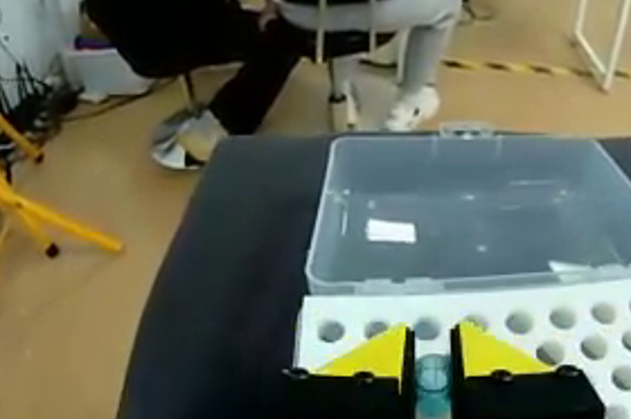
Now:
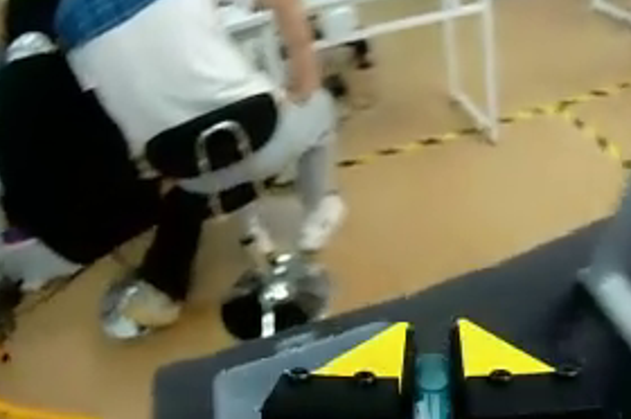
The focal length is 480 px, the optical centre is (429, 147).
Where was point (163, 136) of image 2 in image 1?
out of view
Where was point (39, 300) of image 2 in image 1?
[93, 112]
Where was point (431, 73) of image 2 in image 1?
[556, 7]
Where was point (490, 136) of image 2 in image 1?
[602, 84]
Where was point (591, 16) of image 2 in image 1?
out of view
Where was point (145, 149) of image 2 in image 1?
out of view
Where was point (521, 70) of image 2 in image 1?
out of view
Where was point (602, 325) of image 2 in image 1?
out of view
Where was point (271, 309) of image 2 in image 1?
hidden
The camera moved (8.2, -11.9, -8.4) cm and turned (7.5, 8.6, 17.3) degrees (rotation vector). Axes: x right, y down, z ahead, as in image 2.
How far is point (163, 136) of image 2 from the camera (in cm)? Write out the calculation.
Same point in image 1: out of view, so can't triangulate
Depth by eye ≈ 84.3 cm
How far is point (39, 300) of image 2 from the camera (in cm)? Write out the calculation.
Same point in image 1: (93, 112)
Lens distortion: too large to triangulate
Depth by eye ≈ 141.4 cm
